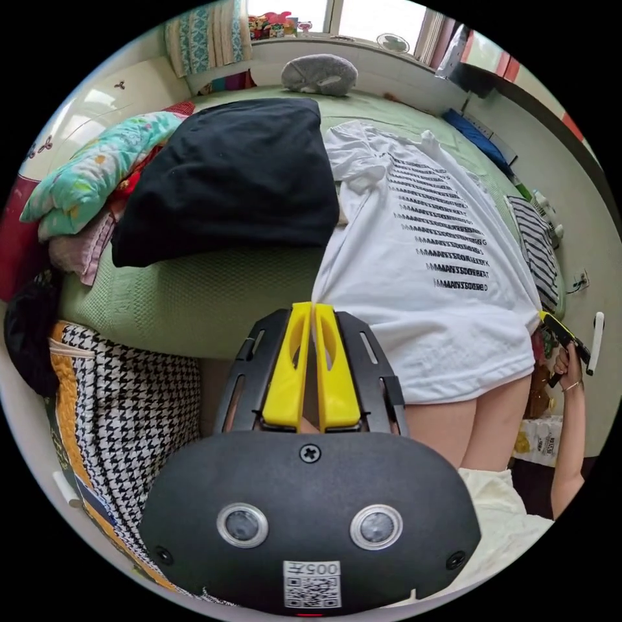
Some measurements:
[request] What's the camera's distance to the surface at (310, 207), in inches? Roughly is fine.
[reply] About 10 inches.
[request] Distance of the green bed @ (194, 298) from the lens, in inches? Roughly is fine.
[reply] About 11 inches.
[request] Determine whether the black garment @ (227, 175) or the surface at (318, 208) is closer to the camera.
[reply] The black garment @ (227, 175).
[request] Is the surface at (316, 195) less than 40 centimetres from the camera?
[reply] Yep.
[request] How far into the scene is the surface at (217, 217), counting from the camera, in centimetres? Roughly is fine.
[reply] About 20 centimetres.
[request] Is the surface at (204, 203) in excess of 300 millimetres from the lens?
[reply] Nope.
